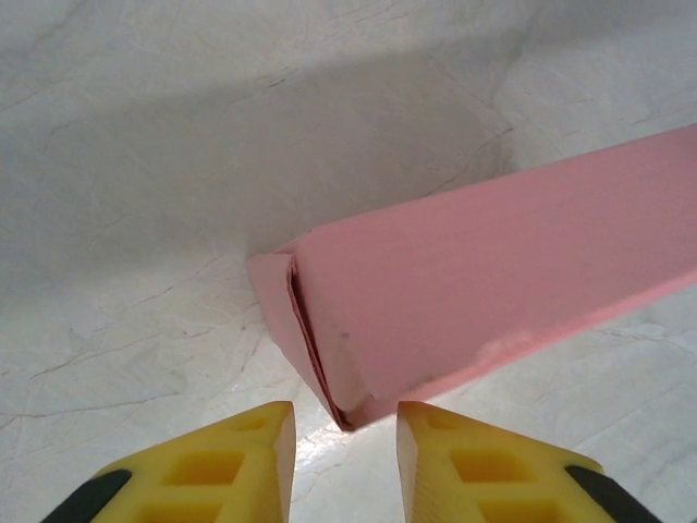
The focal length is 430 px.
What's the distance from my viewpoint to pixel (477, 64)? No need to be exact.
22 cm
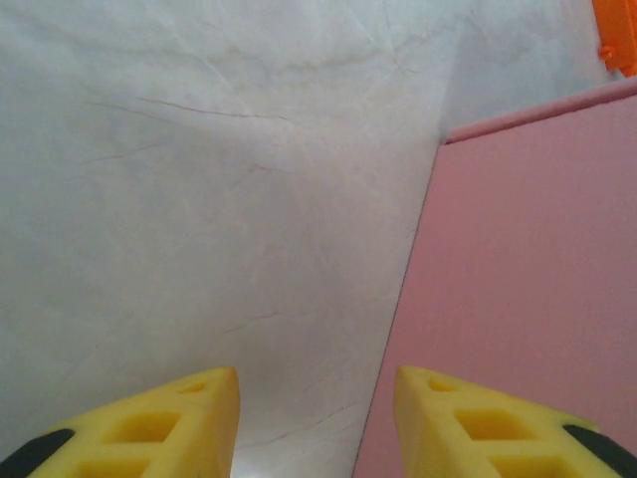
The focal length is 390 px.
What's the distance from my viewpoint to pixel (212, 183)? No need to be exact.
10 cm
